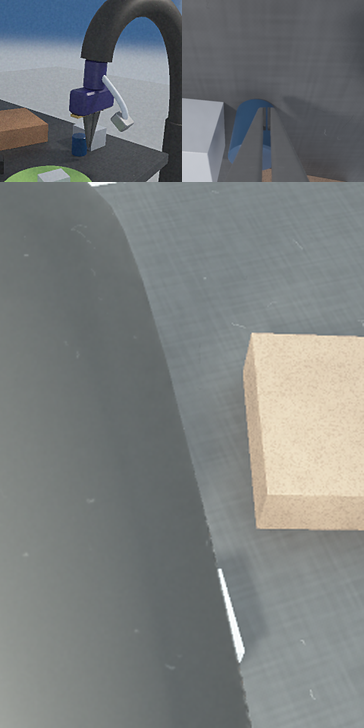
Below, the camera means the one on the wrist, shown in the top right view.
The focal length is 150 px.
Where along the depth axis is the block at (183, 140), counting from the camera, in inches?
Around 4.2 inches

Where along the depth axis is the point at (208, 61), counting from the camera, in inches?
Around 4.6 inches

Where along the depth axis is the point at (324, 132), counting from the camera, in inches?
Around 7.1 inches

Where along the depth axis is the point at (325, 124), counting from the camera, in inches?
Around 6.7 inches

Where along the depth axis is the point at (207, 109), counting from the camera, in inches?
Around 5.3 inches

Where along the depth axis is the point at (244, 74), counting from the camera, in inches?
Around 5.0 inches

